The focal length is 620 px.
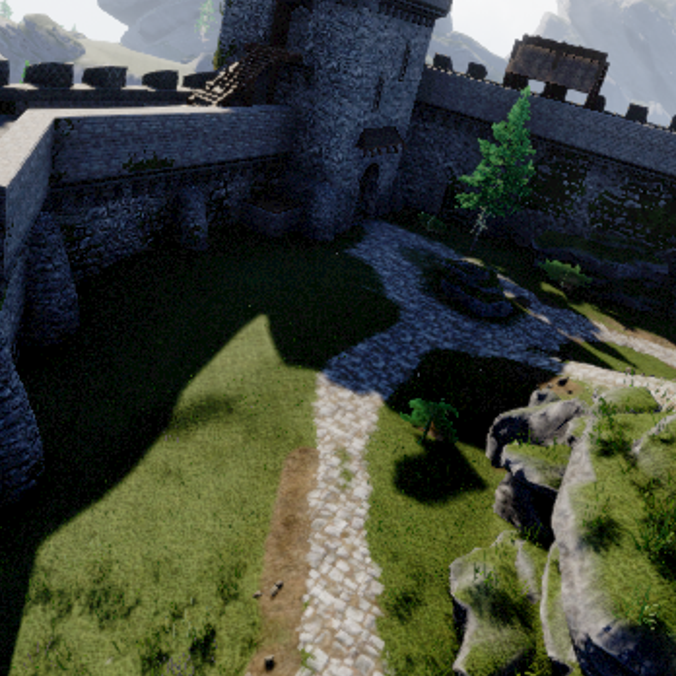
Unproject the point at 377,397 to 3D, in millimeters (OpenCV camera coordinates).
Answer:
(1470, 1949, 22793)

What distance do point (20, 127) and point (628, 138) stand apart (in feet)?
118

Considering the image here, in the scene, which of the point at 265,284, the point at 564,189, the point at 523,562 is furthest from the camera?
the point at 564,189

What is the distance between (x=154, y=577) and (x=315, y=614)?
14.3 feet

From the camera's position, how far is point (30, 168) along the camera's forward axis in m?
18.0

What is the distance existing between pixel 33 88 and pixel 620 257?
3356 centimetres

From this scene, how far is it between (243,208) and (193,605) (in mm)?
23606

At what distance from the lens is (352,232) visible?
38889 millimetres

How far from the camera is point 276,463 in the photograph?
20011mm

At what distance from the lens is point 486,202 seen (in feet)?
126

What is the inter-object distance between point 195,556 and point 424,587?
583 cm

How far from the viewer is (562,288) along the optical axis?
124 feet

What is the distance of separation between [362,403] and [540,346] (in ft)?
36.6

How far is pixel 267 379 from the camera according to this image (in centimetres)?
2299

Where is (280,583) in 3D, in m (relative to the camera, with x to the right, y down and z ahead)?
(-1.31, 5.63, 15.75)

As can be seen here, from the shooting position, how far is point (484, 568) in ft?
51.1

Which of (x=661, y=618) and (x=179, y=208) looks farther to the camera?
(x=179, y=208)

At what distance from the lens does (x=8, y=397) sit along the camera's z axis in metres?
17.3

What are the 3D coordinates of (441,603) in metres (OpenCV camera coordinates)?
(2.50, 6.12, 15.79)

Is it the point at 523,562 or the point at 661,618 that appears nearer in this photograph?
the point at 661,618

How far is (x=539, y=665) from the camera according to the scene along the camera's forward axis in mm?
14220

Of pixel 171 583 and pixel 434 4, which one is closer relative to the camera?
pixel 171 583

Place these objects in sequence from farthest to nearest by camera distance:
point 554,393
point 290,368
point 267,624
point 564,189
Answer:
point 564,189 → point 290,368 → point 554,393 → point 267,624
